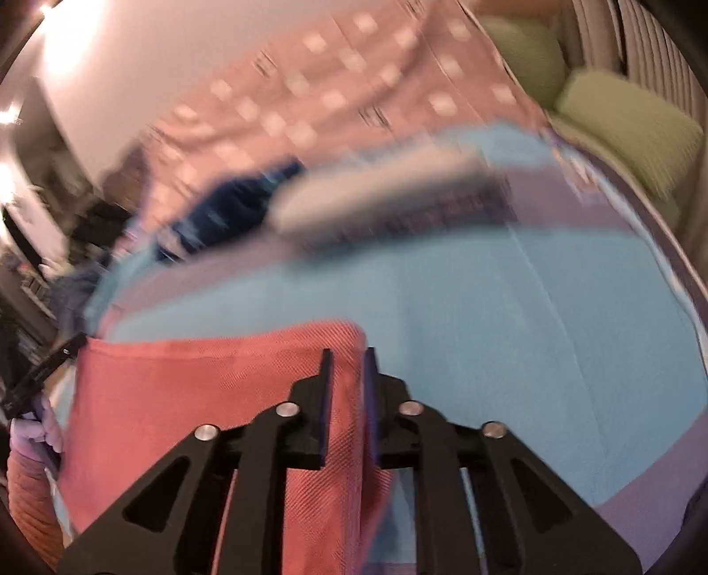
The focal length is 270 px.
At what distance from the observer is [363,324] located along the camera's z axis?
0.642 feet

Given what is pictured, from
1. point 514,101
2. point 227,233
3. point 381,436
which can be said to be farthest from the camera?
point 514,101

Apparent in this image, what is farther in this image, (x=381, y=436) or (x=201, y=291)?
(x=201, y=291)

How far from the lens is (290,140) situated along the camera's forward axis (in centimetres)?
62.6

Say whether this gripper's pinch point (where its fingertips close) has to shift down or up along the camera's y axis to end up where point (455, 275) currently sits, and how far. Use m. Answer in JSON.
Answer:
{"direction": "up", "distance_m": 0.046}

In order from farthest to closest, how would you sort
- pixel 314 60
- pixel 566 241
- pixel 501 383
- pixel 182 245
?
pixel 314 60
pixel 182 245
pixel 566 241
pixel 501 383

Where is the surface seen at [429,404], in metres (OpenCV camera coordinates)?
(0.047, 0.069, 0.146)

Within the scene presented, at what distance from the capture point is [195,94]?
0.771 m

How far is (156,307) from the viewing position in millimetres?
317

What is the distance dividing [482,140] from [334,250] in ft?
1.236

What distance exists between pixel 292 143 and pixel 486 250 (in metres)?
0.593

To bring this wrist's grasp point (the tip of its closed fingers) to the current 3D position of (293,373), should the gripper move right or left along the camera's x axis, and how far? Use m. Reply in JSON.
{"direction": "left", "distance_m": 0.034}

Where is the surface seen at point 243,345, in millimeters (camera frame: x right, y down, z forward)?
(-71, 38, 167)

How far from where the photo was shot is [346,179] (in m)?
0.253

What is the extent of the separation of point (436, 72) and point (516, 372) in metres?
0.848

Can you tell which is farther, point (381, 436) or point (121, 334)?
point (121, 334)

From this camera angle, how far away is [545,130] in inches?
15.37

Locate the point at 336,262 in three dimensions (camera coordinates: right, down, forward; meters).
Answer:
(-0.013, -0.023, 0.247)

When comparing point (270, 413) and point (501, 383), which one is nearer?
point (270, 413)

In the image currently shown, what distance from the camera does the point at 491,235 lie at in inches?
8.77

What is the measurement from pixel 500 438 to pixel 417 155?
261 mm

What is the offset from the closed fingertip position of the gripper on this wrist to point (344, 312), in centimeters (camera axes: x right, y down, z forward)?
(-0.6, -1.7, 7.9)

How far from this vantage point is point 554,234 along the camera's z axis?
0.707ft

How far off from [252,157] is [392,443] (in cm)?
76.6

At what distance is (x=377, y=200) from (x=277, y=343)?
146 mm

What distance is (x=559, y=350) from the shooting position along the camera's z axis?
0.466 ft

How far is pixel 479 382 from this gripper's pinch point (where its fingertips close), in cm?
8.2
